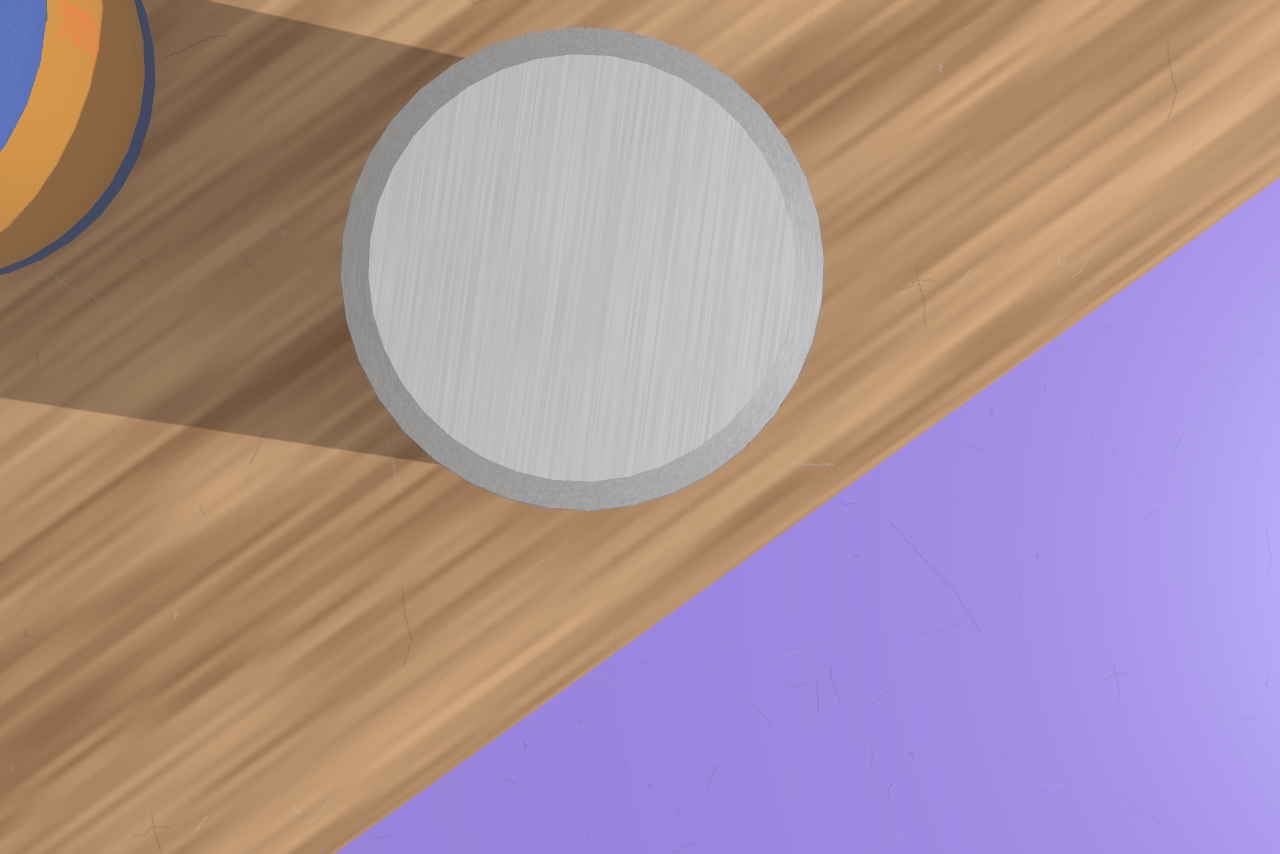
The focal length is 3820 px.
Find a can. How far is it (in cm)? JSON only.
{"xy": [582, 268], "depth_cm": 51.8}
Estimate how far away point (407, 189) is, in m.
0.518
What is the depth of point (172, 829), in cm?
64.1
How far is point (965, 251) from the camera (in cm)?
64.1
